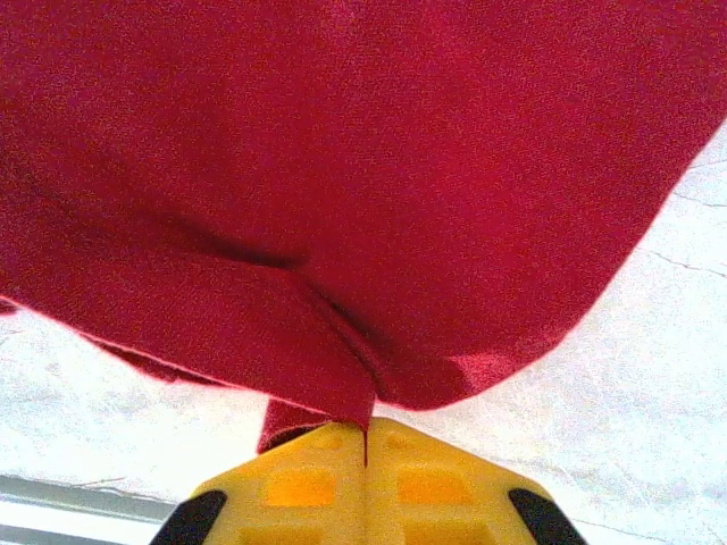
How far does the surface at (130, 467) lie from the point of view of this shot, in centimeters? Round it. 13
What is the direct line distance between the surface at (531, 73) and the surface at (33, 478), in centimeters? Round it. 17
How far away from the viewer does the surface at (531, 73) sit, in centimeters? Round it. 9
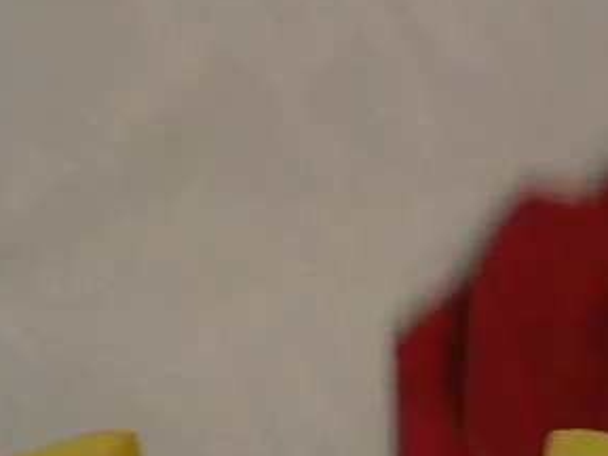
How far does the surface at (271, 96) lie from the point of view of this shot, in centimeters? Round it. 37
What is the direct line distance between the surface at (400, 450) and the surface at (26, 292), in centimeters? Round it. 16
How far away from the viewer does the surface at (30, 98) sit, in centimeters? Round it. 34
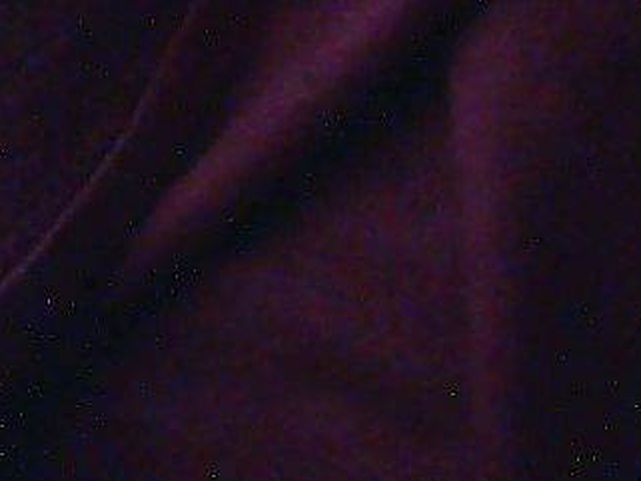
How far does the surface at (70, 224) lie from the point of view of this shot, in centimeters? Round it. 10
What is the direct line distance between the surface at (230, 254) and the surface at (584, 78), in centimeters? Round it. 5
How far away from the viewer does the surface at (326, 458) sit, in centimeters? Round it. 10
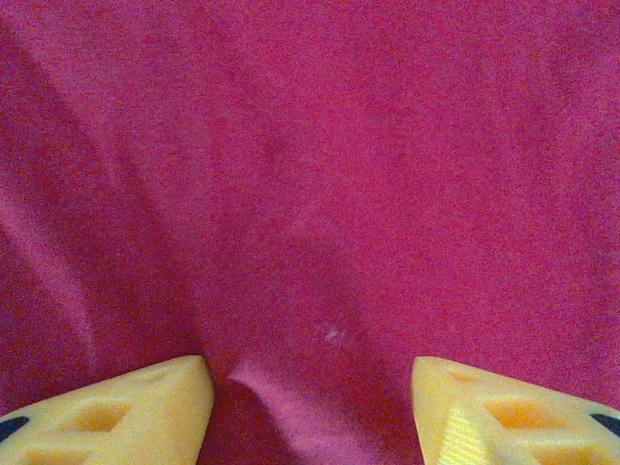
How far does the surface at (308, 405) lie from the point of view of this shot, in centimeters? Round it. 10
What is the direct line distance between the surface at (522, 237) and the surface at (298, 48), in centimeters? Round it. 9
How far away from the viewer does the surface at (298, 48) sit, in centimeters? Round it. 10
